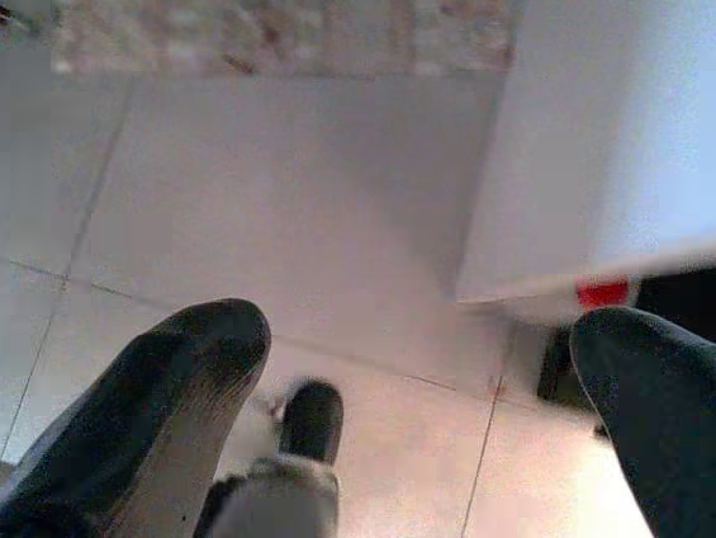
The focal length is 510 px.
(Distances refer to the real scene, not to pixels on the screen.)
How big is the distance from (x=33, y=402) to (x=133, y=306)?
0.173 m

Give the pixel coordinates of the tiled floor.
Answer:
(261, 199)

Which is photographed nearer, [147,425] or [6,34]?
[147,425]

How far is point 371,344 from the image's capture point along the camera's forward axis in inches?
25.49

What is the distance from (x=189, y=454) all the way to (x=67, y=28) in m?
0.794

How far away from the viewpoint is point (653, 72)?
0.263 metres

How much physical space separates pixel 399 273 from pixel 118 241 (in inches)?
14.49

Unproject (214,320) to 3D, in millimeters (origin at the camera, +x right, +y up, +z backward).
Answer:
(-24, -9, -86)

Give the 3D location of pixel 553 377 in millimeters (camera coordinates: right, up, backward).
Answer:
(232, -130, -597)

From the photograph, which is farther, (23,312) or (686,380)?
(23,312)

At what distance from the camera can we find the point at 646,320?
0.084 m

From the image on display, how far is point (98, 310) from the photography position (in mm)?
664

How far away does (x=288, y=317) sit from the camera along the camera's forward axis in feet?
2.136

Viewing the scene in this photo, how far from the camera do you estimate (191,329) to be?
0.262 ft

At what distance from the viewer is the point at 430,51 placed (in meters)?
0.688

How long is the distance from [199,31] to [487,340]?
56.1cm

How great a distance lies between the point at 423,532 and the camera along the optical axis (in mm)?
626
